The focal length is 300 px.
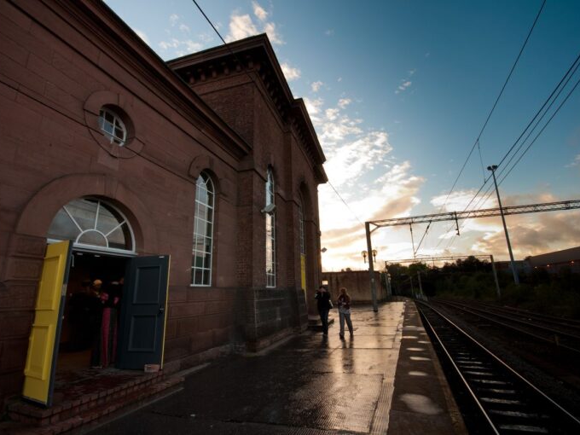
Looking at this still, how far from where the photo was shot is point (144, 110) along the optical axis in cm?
698

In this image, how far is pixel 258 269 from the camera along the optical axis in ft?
33.7

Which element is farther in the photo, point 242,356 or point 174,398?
point 242,356

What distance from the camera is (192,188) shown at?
324 inches

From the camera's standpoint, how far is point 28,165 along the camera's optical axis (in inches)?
176

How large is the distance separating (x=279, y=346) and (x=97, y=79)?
8910 millimetres

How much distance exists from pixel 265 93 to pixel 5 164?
1050 cm

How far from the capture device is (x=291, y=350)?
9.24 m

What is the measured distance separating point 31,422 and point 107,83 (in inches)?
233

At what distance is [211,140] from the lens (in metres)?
9.32

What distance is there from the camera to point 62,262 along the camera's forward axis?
13.9 feet

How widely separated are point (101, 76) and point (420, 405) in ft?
27.0

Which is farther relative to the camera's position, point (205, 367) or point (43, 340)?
point (205, 367)

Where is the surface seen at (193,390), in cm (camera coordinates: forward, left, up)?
(558, 184, -327)

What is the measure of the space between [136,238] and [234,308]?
14.1 feet

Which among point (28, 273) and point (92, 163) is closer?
point (28, 273)

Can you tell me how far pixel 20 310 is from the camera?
13.7 feet

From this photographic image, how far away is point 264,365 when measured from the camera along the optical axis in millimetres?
7424

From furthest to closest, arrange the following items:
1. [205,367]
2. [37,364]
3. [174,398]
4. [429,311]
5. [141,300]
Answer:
[429,311] → [205,367] → [141,300] → [174,398] → [37,364]

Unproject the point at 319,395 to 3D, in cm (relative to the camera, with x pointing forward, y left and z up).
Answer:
(505, -50, -303)

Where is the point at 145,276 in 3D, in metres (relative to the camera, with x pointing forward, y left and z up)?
(6.20, 3.06, -1.25)

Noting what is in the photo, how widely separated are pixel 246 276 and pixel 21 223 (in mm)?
6451

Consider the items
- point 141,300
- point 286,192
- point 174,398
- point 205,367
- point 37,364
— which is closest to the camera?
point 37,364
